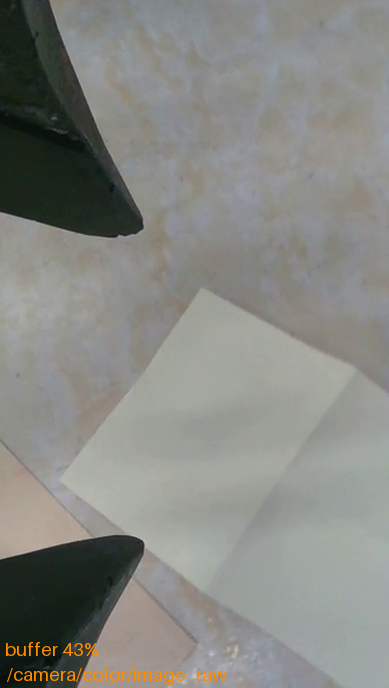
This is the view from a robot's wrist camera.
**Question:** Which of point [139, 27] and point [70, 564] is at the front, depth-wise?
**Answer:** Point [70, 564] sits closer.

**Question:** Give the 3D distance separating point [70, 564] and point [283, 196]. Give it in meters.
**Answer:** I'd say 0.273m.

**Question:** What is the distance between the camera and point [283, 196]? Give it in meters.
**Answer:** Approximately 0.331m.

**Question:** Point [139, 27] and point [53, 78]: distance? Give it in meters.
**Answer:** It comes to 0.369m.

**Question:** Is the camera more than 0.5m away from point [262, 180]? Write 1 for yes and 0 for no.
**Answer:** 0

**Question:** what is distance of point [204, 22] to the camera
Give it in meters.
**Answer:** Around 0.395m.

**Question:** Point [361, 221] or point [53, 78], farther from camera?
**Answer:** Point [361, 221].

